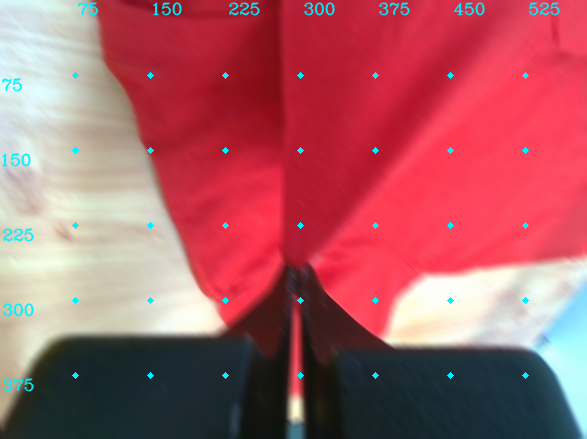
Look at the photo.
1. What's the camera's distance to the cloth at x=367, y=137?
Close to 21.0 cm.
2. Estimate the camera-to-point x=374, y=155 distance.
That's 21.4 cm.
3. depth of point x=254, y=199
Roughly 21.9 cm from the viewpoint.
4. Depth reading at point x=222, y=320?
It's about 26.8 cm away.
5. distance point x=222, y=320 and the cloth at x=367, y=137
Roughly 16.7 cm.
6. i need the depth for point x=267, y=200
The camera is 22.6 cm from point x=267, y=200.
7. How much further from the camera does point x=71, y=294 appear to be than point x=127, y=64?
About 5.6 cm further away.
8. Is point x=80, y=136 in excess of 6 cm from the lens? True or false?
True.
